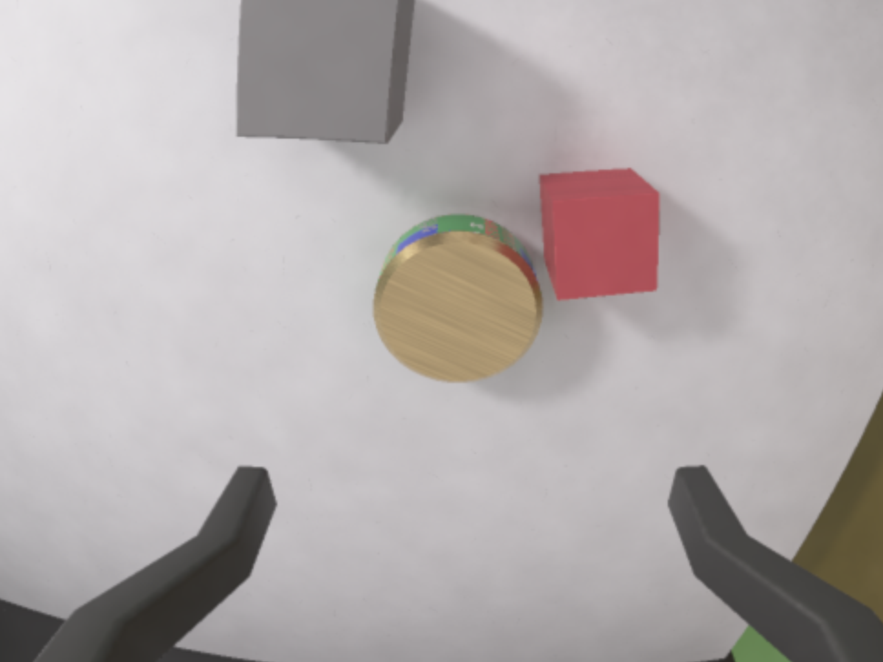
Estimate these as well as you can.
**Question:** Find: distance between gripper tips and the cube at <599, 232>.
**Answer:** 16.1 cm, roughly.

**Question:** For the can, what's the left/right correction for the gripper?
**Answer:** Roughly 0.8 cm left.

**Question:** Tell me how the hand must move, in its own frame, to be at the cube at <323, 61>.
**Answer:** Should be 5.6 cm left, 8.9 cm up and 12.9 cm forward.

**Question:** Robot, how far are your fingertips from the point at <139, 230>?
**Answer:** That's about 27.3 cm.

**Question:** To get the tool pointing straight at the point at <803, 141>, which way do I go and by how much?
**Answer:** 18.3 cm right and 5.6 cm up.

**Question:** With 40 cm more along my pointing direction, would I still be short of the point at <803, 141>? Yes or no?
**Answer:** No.

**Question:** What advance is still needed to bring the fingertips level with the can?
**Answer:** The can: 16.4 cm.

